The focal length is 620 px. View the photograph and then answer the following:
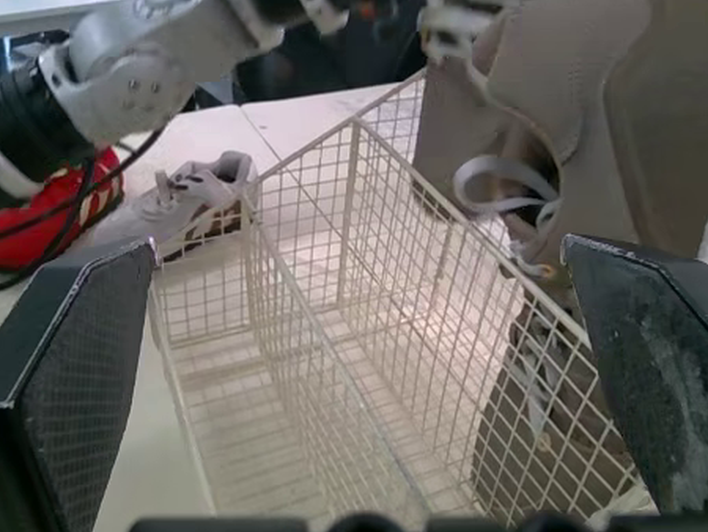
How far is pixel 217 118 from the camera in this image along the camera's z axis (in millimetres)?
742

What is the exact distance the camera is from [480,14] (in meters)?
0.271

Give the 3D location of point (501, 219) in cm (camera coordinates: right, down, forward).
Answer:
(5.4, -1.8, 23.0)

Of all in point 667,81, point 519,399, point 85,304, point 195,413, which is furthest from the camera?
point 195,413

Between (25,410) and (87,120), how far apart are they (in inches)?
10.39

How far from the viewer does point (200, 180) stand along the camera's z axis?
0.519 meters

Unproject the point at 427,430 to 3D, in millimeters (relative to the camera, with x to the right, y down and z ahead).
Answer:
(47, 108, 412)

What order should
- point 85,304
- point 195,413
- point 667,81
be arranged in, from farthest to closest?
point 195,413, point 667,81, point 85,304

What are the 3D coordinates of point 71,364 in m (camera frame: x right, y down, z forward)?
(-0.033, 0.011, 0.069)

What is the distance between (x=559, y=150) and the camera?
0.608 feet

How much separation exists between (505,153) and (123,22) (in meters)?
0.191

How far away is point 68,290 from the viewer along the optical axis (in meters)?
0.072

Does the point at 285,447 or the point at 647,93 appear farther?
the point at 285,447

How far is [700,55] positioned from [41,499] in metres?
0.181

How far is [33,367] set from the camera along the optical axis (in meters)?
0.061

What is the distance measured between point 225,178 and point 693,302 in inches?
19.78

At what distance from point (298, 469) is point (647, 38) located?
0.309 meters

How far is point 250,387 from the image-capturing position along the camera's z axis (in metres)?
0.432

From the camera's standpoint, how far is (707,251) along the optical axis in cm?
17.9

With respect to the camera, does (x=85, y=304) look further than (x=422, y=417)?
No

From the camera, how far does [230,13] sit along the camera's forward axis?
0.280m

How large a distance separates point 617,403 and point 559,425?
19.4 centimetres
